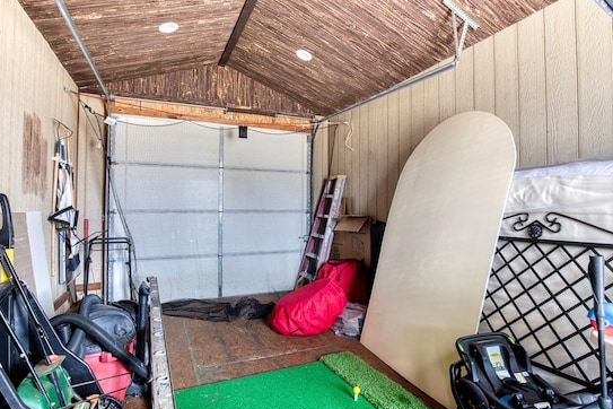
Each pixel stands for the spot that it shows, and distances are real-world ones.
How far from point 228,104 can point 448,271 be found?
3643 mm

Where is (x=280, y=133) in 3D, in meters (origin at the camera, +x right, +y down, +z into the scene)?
(-0.40, -1.09, 4.97)

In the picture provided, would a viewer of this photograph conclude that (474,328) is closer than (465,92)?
Yes

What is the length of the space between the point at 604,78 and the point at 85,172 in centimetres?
493

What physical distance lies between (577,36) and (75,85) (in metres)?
4.68

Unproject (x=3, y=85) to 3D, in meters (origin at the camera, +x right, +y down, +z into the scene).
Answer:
(-1.84, -0.72, 1.96)

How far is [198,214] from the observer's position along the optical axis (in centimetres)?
448

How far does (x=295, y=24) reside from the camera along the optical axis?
3108 millimetres

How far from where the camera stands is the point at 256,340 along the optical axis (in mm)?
3156

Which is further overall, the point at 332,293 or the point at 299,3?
the point at 332,293

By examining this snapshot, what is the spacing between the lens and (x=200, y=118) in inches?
175

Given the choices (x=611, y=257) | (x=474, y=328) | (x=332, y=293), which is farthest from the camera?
(x=332, y=293)

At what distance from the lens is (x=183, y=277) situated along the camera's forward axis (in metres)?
4.40

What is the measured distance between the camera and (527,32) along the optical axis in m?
2.38

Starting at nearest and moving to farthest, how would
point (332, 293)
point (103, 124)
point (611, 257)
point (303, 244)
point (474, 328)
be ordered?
point (611, 257)
point (474, 328)
point (332, 293)
point (103, 124)
point (303, 244)

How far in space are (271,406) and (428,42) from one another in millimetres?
3166

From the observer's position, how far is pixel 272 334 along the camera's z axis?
3290 mm

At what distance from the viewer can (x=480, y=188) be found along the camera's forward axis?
7.19 ft

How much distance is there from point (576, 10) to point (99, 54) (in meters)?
3.98

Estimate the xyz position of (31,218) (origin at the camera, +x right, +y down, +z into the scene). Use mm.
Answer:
(-2016, 103, 2365)

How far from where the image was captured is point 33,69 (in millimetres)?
2422

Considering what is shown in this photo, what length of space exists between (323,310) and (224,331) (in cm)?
108
